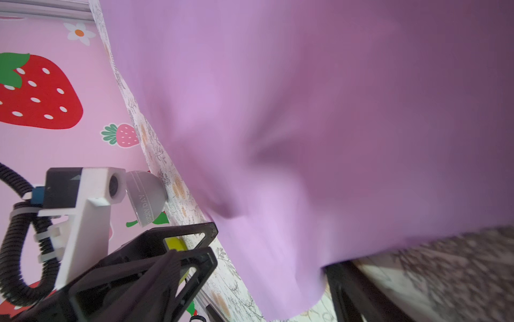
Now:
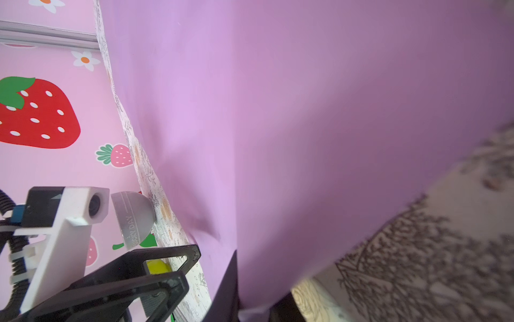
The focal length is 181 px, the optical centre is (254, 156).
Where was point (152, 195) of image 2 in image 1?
[162, 174]
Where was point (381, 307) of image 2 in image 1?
[448, 282]
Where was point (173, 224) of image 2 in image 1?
[187, 201]
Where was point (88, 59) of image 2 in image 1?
[82, 32]
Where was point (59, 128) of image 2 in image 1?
[60, 108]
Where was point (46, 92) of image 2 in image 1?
[43, 69]
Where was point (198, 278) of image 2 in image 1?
[216, 253]
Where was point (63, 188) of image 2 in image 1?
[81, 169]
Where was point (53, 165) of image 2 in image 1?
[59, 146]
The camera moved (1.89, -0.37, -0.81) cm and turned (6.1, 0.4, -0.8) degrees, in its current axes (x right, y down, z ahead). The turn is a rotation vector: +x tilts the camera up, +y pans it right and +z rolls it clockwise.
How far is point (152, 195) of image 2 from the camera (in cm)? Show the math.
Same point in image 1: (162, 174)
Lens distortion: small
Without the rotation = (162, 174) rotated by (-6.1, -0.4, 0.8) degrees = (159, 193)
Disparity in x = 159 - 152 = 7 px, too small to triangulate
Depth by eye ≈ 37.9 cm
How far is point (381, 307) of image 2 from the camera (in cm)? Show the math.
Same point in image 1: (448, 282)
Lens distortion: small, but non-square pixels can throw off triangulation
Depth by eye ≈ 6.4 cm
